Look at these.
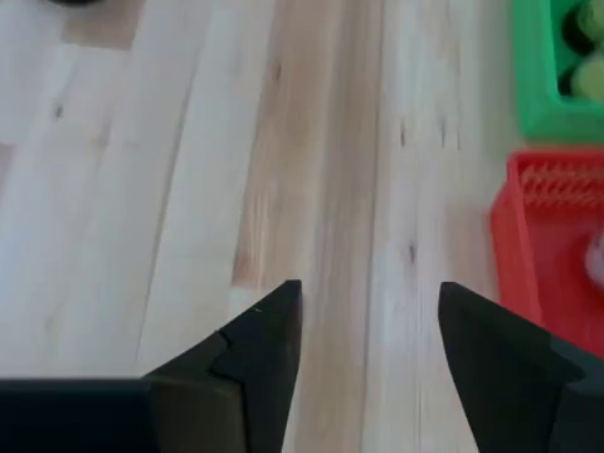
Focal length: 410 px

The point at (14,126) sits 261 millimetres from the camera.
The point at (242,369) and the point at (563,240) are 241 millimetres apart.
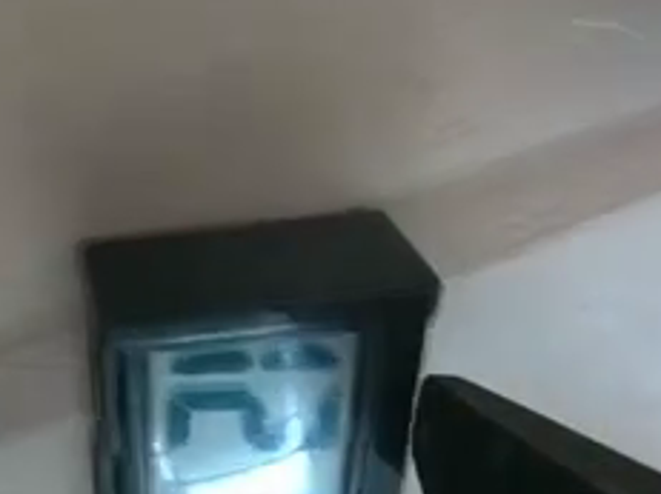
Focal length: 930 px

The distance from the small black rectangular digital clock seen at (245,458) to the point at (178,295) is 22 millimetres.
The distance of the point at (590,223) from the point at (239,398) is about 49 millimetres.
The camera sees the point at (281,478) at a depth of 105 millimetres.
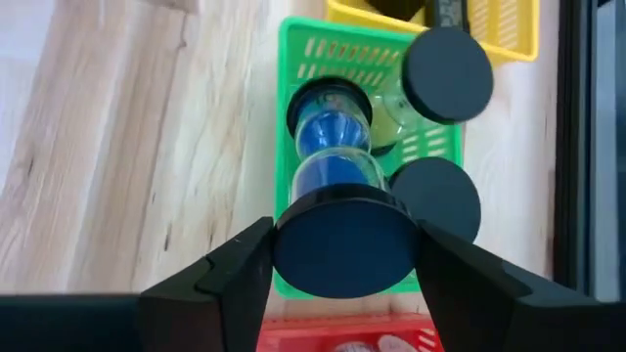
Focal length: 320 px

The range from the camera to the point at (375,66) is 214 millimetres.
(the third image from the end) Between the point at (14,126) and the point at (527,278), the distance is 301 millimetres.
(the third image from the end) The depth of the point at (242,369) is 63 millimetres.
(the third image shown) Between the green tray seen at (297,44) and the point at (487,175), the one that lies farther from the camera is the point at (487,175).
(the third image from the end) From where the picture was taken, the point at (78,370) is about 222 millimetres away.
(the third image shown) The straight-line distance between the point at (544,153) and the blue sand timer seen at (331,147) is 249 millimetres.
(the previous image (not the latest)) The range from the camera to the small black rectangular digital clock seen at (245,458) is 102 millimetres.
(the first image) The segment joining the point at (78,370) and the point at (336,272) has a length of 146 millimetres.
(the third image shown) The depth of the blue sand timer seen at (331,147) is 130 millimetres.
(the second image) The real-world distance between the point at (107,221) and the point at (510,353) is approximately 58 millimetres.
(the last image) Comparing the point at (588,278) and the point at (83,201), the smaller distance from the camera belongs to the point at (83,201).
